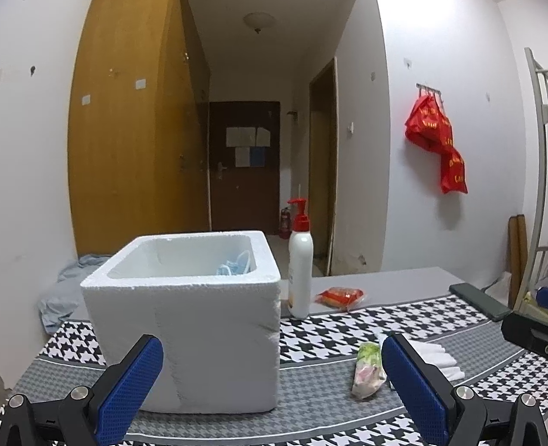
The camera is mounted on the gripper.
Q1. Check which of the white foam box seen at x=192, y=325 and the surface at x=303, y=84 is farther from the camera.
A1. the surface at x=303, y=84

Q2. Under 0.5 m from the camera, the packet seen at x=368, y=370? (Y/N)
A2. Y

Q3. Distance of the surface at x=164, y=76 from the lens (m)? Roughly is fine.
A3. approx. 1.3 m

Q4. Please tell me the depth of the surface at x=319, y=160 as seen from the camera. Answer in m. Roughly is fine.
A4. approx. 2.8 m

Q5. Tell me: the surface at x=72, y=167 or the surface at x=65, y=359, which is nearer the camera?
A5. the surface at x=65, y=359

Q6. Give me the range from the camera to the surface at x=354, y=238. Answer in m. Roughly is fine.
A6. approx. 1.9 m

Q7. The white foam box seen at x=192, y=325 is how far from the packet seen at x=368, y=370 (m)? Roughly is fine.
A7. approx. 0.2 m

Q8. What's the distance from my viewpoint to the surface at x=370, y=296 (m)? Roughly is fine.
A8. approx. 0.5 m

